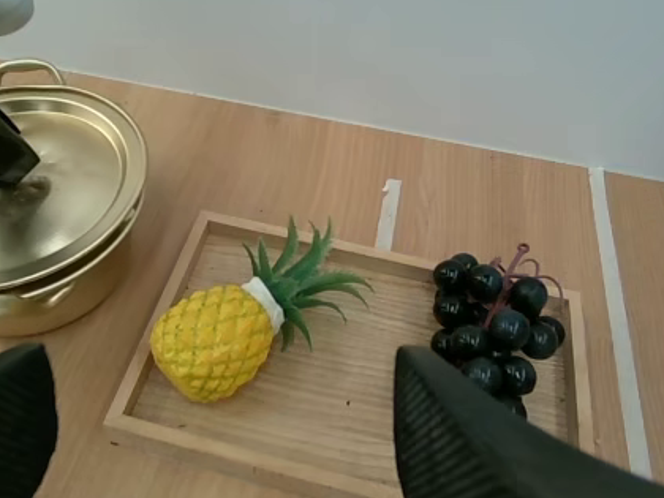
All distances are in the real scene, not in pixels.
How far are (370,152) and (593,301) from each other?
201mm

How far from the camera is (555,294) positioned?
16.08 inches

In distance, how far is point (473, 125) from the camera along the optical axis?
51.1 centimetres

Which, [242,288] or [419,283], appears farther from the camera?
[419,283]

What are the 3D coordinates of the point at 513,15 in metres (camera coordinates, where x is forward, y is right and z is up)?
(0.428, 0.127, 0.164)

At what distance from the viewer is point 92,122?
0.400 meters

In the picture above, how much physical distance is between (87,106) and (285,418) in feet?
0.792

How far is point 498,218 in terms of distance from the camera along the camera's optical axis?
1.565 ft

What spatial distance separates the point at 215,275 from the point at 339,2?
0.720 feet

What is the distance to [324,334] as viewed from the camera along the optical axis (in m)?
0.393

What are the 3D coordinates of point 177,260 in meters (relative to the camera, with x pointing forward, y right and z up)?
(0.427, -0.108, -0.008)

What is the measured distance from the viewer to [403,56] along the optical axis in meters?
0.470

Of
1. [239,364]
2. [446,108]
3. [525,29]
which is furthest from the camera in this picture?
[446,108]

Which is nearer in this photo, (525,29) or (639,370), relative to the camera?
(639,370)

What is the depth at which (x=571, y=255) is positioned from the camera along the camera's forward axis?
1.513ft

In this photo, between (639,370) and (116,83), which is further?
(116,83)

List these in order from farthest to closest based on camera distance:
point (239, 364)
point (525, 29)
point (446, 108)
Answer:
point (446, 108) → point (525, 29) → point (239, 364)

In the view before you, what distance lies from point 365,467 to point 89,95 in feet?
0.979

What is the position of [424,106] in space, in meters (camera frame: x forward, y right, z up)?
(0.505, 0.076, 0.118)

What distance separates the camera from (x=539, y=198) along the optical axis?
0.495 meters

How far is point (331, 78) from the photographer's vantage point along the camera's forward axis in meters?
0.499

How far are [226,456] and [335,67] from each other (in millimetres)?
308

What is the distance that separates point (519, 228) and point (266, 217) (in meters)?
0.191
